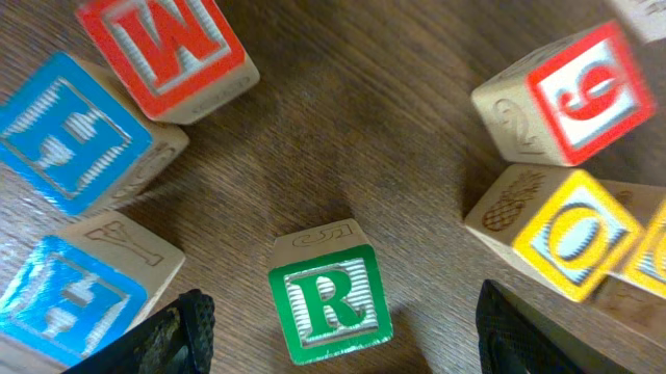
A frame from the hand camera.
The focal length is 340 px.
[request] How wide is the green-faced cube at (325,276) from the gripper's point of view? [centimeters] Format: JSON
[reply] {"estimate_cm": 3.0}
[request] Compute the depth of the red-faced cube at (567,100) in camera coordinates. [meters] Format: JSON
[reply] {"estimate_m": 0.093}
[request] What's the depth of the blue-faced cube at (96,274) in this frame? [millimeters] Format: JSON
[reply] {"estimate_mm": 88}
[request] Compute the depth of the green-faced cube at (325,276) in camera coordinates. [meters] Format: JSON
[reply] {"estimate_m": 0.093}
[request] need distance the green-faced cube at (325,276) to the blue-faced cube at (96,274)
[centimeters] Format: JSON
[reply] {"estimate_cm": 6.0}
